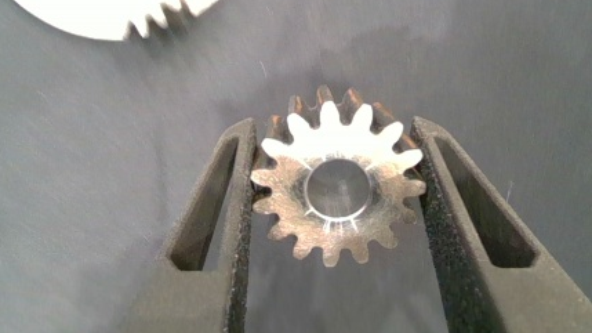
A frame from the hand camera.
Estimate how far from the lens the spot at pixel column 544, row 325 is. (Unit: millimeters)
67 mm
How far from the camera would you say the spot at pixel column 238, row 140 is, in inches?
4.2 in
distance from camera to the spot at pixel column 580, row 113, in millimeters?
199 mm
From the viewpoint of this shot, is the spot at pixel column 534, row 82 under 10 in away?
Yes
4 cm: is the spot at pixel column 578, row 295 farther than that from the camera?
Yes
